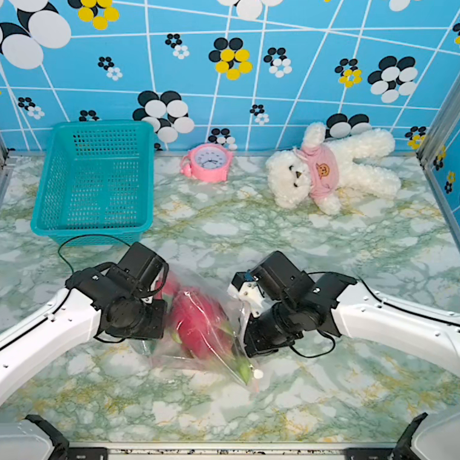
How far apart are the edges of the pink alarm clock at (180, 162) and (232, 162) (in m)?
0.14
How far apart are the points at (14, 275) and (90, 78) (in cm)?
49.5
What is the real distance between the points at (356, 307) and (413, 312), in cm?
7.1
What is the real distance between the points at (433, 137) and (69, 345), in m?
1.08
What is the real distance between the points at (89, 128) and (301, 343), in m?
0.74
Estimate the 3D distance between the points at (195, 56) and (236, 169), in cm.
31.7
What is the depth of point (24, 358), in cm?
48.0
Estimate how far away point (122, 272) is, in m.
0.66
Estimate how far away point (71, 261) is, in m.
1.02
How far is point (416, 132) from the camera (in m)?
1.21
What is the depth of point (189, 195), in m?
1.14
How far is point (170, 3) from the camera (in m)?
0.94
